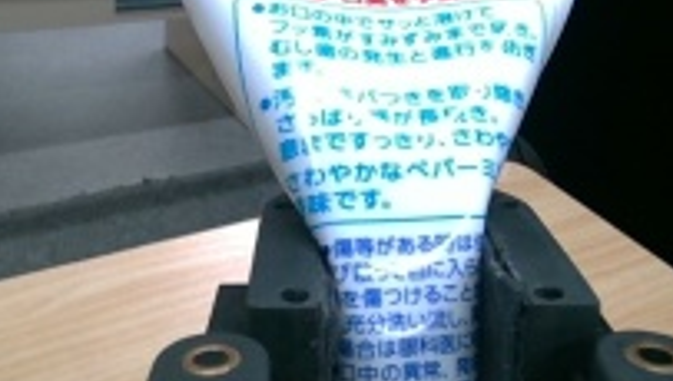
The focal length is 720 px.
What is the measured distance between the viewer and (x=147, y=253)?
389 millimetres

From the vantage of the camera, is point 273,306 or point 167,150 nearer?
point 273,306

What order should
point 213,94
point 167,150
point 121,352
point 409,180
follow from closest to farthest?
point 409,180 < point 121,352 < point 167,150 < point 213,94

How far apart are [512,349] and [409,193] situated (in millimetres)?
23

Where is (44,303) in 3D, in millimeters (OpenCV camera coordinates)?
(-143, 55, 346)

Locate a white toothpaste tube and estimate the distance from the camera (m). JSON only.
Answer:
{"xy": [379, 107], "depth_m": 0.092}

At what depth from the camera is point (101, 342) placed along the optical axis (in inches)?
13.05

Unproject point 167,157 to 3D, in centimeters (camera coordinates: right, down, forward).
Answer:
(-37.3, -7.3, 157.8)

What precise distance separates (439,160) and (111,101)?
5.754 feet

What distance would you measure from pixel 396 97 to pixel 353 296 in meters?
0.026

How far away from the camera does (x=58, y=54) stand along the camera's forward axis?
1905 mm

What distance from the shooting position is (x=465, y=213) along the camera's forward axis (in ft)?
0.298

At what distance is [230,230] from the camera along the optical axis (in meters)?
0.418

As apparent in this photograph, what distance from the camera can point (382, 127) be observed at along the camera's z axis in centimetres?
9.2

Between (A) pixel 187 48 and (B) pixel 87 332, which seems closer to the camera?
(B) pixel 87 332

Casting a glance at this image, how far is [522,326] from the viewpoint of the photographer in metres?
0.078

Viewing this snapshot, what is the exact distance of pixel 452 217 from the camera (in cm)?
9.0
